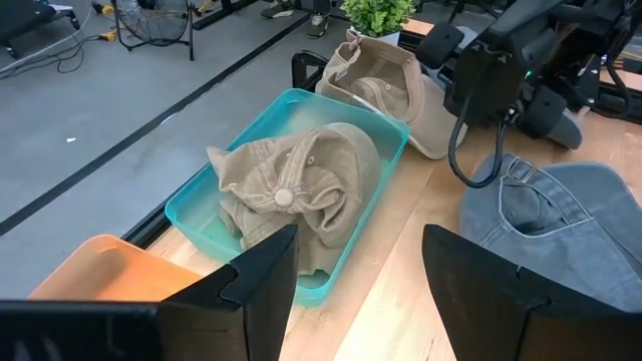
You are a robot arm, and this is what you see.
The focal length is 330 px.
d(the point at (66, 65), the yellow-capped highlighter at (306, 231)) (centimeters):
Not in this picture.
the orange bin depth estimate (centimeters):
31.5
